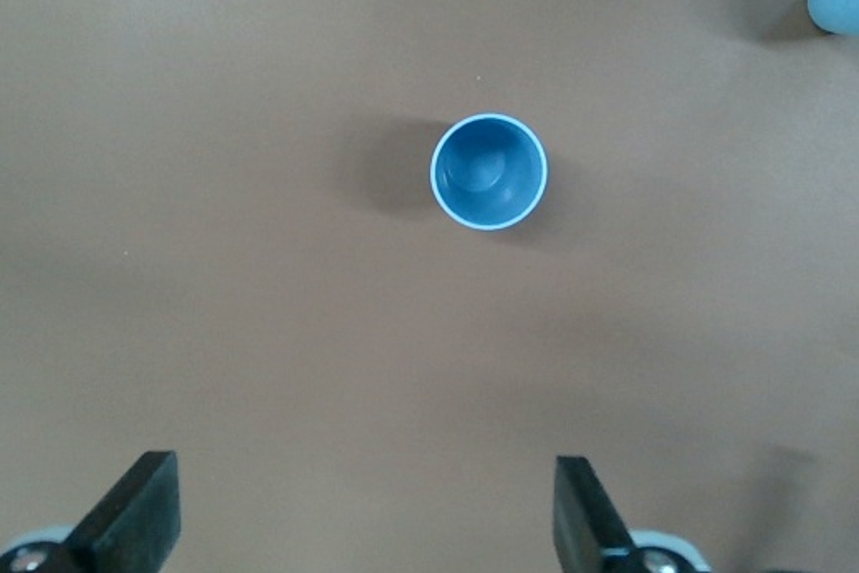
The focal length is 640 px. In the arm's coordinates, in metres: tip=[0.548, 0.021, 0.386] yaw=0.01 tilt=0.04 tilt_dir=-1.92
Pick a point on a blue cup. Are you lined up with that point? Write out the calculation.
Blue cup: at (489, 161)
Spot straight below the gripper: (403, 238)
Gap right in the image ~ 0.072 m
Gap up in the image ~ 0.065 m
Image right, in the arm's axes = (cos(yaw), sin(yaw)) = (cos(0.01), sin(0.01)) = (1.000, 0.010)
Image up, in the arm's axes = (-sin(yaw), cos(yaw)) = (-0.010, 1.000)
Move = gap right * image right + gap up * image up = 0.072 * (1.000, 0.010) + 0.065 * (-0.010, 1.000) = (0.071, 0.066) m
Goal = tip + move = (0.548, 0.021) + (0.071, 0.066) = (0.619, 0.087) m
Length of the move = sqrt(0.071**2 + 0.066**2) = 0.097 m
Lined up (within 0.02 m)? 0.097 >= 0.02, so no
